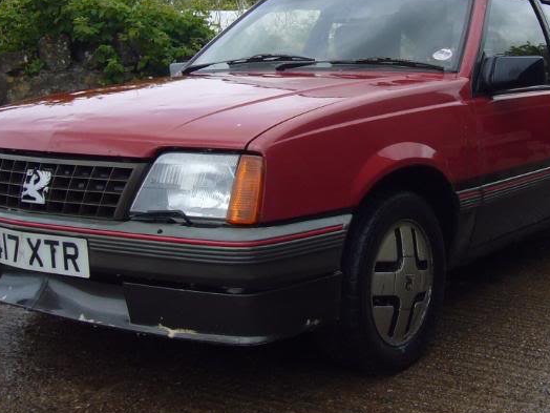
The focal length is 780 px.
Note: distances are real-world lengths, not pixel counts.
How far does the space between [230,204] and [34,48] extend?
5.03 meters

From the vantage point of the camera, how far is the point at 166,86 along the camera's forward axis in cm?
328

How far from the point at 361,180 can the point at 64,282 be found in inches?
40.4

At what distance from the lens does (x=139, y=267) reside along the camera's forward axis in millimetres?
2403

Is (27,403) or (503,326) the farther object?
(503,326)

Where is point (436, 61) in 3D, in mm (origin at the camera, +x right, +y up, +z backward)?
(696, 625, -3272)

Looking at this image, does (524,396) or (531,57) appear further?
(531,57)

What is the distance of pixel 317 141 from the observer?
2459 mm

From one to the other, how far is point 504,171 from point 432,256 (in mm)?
684

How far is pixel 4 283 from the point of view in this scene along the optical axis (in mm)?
2820

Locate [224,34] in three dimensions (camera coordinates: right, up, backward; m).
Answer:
(-0.27, 0.92, -4.14)

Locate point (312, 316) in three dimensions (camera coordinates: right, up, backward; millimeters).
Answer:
(121, -347, -2493)

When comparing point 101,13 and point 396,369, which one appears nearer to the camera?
point 396,369

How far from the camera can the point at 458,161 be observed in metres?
3.06

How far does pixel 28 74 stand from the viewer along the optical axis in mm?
6704

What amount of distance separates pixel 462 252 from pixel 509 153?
536 mm

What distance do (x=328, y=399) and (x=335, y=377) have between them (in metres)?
0.18

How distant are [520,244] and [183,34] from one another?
12.0 feet

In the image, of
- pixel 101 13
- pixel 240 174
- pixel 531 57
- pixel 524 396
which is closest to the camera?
pixel 240 174

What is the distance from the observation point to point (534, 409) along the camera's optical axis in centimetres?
266

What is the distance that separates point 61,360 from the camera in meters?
3.11

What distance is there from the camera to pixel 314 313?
2494 millimetres

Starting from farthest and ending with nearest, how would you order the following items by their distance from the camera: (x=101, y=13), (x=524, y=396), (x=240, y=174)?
(x=101, y=13), (x=524, y=396), (x=240, y=174)
